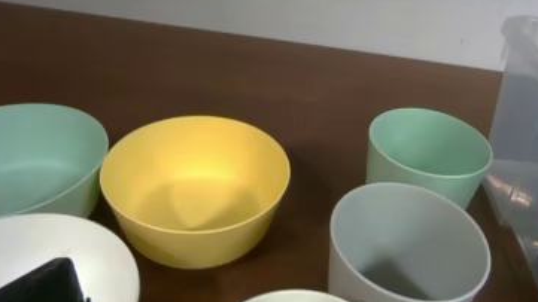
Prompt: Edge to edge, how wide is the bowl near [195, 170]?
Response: The bowl near [195, 170]: about 4.5 inches.

